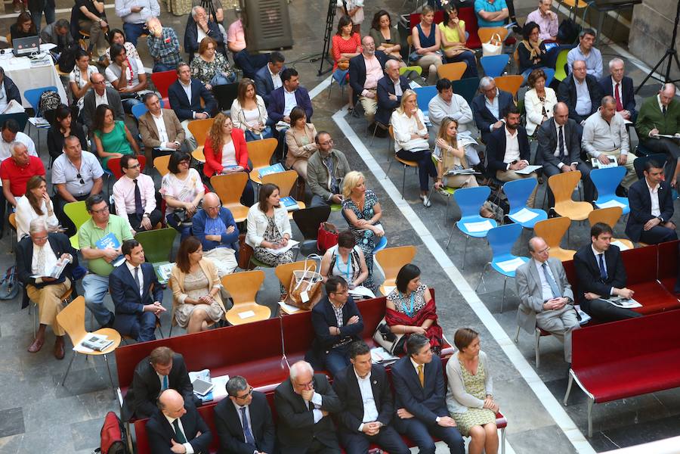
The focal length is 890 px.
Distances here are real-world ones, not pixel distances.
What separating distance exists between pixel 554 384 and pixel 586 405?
1.19ft

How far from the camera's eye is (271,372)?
24.5 ft

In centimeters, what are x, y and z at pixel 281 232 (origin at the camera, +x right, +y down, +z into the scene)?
(-58, 6, 877)

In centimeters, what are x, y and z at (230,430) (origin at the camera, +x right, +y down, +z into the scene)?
(-80, 148, 646)

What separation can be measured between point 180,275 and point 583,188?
5144mm

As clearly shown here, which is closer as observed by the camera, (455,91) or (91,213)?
(91,213)

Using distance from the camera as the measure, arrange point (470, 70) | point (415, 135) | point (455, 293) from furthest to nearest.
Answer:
point (470, 70) > point (415, 135) > point (455, 293)

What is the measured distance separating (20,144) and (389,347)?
15.1 ft

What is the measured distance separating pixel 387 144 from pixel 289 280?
4166 mm

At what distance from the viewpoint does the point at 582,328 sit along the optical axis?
24.0 feet

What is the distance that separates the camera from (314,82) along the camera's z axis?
44.3 feet

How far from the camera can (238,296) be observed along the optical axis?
323 inches

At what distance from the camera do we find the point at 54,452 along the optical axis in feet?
23.2

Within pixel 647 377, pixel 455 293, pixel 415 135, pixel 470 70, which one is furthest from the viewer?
pixel 470 70

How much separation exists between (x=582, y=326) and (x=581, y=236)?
2182 millimetres

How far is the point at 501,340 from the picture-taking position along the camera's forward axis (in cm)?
833

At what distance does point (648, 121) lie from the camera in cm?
1080

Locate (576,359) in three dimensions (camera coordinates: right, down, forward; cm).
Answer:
(196, 110, 738)

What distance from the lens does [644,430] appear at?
728 cm

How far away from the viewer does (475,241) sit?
9.92 meters

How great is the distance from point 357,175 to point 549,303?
228 centimetres

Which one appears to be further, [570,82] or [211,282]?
[570,82]

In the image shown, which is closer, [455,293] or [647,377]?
[647,377]
